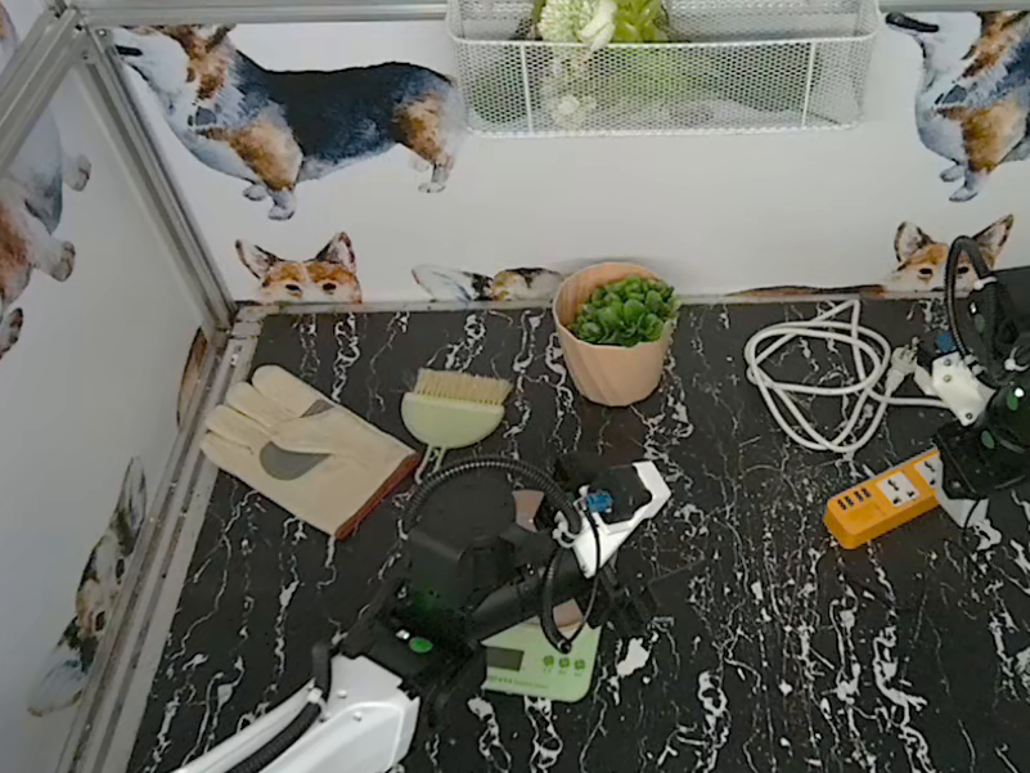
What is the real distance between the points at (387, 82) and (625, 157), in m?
0.275
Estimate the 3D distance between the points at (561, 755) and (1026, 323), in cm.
55.0
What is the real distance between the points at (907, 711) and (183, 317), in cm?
97.5
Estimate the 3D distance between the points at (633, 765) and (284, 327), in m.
0.718
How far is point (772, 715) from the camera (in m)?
0.891
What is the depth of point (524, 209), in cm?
117.5
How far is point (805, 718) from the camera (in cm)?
89.5
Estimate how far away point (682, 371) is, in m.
1.179
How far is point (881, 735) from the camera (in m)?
0.887
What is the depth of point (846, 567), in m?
0.992
